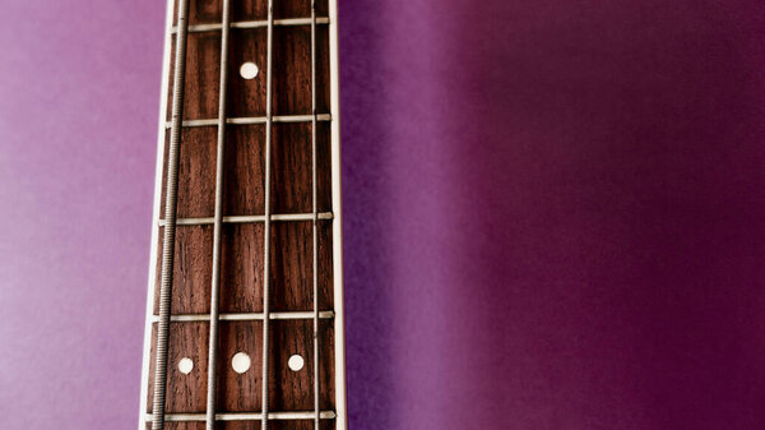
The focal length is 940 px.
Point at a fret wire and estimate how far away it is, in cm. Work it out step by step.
Pixel: (247, 416)
Endpoints: (145, 416), (334, 416)
Apparent size = 334 - 145 = 189 px
Actual size ~ 5.6 cm
Depth = focal length * actual size / apparent size = 940 * 5.6 / 189 = 27.9 cm
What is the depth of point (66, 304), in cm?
32.7
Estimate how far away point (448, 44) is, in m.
0.335
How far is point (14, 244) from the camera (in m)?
0.333
